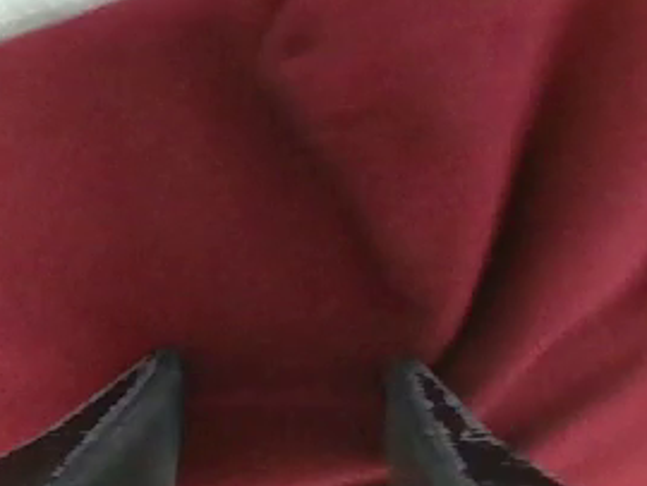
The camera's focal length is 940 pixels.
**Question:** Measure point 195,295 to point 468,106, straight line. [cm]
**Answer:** 4.9 cm.

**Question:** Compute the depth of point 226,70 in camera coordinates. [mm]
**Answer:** 125 mm.

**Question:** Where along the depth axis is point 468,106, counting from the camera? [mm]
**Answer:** 129 mm.

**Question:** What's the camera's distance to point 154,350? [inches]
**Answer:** 5.6 in.

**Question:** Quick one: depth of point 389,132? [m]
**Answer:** 0.130 m.

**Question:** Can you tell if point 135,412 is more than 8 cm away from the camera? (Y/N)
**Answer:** Y.

